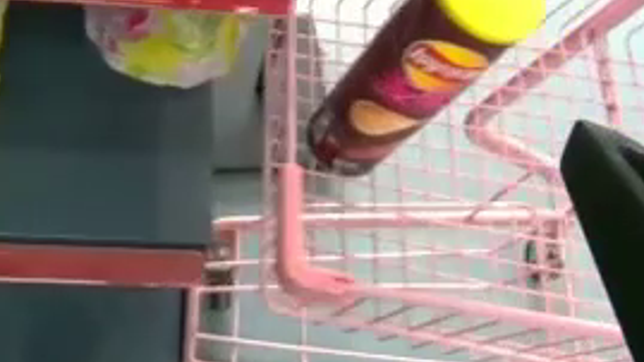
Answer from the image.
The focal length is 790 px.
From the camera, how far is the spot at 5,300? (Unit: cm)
Its depth is about 95.2 centimeters.
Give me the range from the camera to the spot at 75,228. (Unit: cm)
Its depth is about 63.5 centimeters.
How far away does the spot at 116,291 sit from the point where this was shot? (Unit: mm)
989 millimeters from the camera.
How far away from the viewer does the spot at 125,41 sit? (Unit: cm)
Estimated at 66.9 centimeters.
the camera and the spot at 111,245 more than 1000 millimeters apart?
nope
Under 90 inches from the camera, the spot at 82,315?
yep
